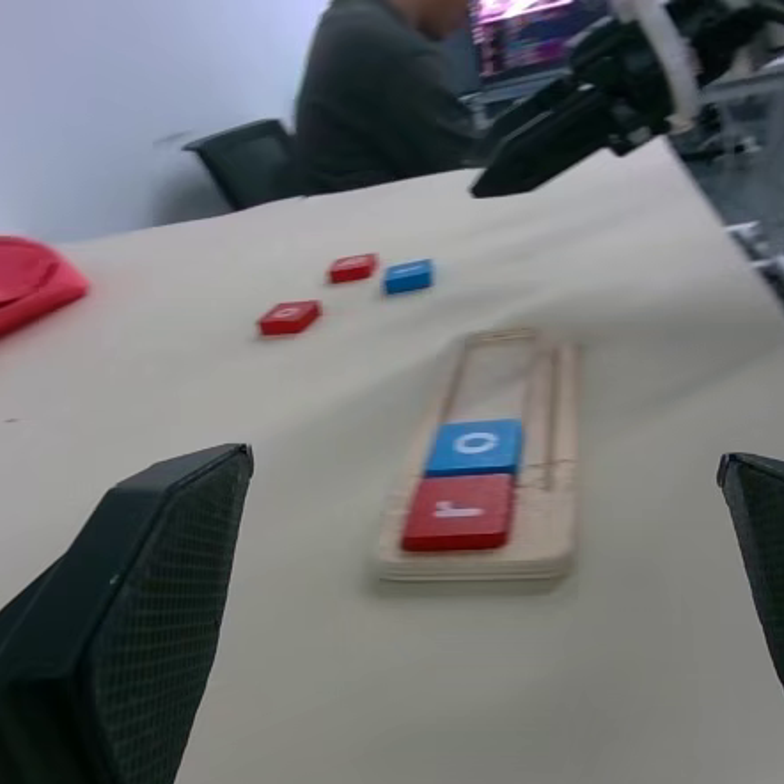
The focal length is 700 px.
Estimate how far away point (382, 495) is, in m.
0.25
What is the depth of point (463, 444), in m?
0.25
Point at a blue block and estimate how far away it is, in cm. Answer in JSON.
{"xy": [465, 447], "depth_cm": 24.5}
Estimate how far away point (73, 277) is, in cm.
58.5
